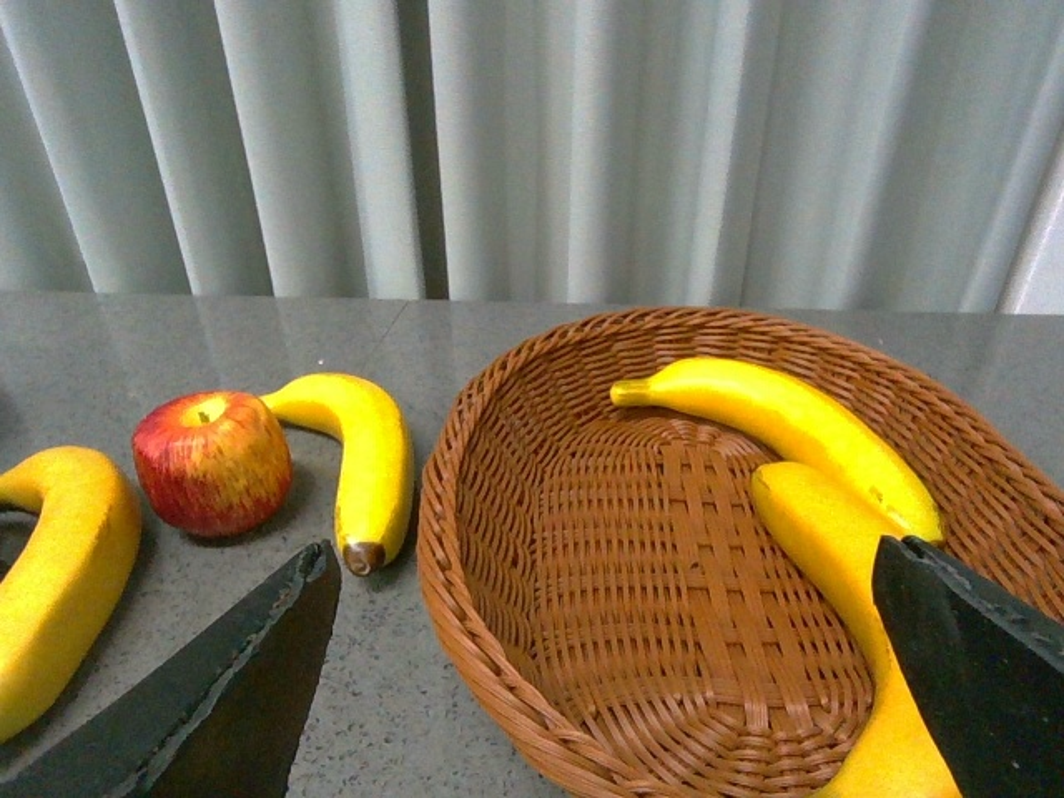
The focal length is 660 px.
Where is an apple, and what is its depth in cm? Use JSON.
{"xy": [211, 458], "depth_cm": 31.3}
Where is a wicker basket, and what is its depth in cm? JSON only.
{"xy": [619, 610], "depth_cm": 28.3}
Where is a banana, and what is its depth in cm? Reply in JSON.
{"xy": [60, 591], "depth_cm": 26.4}
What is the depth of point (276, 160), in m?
0.589
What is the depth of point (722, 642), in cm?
26.9
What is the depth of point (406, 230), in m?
0.609
